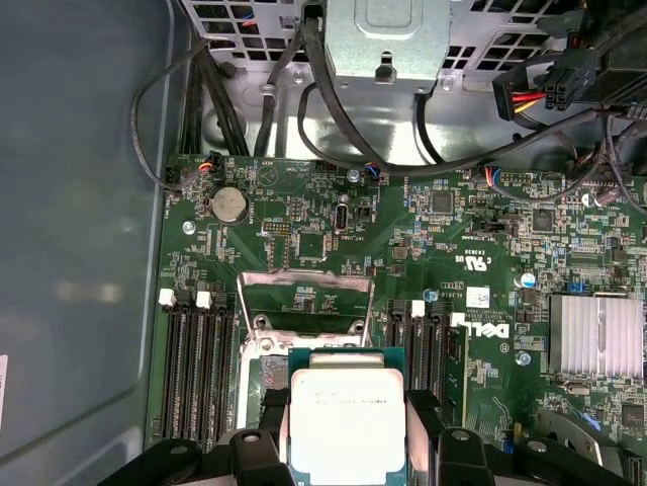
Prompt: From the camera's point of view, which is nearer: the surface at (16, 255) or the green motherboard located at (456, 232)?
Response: surface at (16, 255)

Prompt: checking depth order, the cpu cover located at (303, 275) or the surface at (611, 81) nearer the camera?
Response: surface at (611, 81)

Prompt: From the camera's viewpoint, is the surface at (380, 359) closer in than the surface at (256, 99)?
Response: Yes

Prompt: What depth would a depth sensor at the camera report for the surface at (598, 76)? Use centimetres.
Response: 16.4

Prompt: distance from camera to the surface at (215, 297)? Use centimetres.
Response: 22.6

